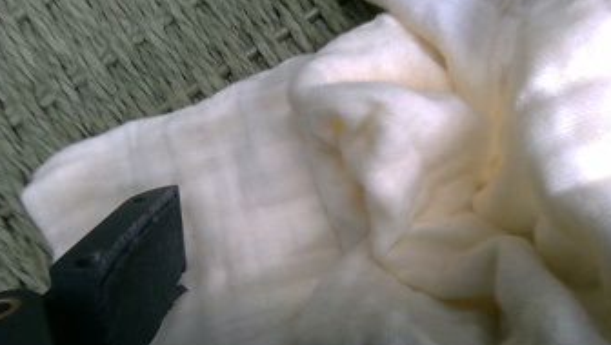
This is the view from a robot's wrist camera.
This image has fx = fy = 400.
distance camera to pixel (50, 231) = 10.6 centimeters
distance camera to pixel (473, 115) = 8.2 centimeters
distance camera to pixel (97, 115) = 11.7 centimeters
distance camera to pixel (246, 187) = 9.9 centimeters
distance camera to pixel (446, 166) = 8.4 centimeters
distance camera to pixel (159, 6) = 12.1 centimeters
